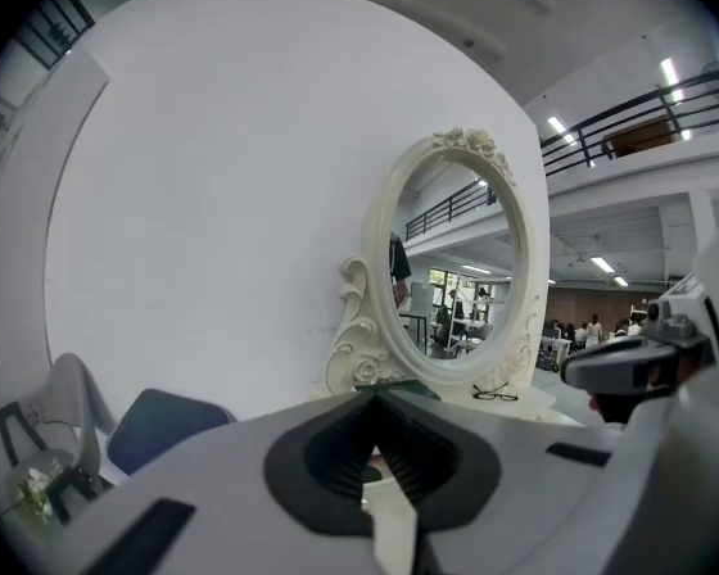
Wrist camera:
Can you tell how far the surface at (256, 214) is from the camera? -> About 37.1 cm.
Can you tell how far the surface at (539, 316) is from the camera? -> About 52.0 cm.
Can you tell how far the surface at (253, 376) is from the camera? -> About 38.5 cm.
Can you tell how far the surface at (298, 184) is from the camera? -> About 38.3 cm.
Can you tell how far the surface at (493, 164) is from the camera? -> About 43.2 cm.
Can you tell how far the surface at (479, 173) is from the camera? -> About 47.6 cm.
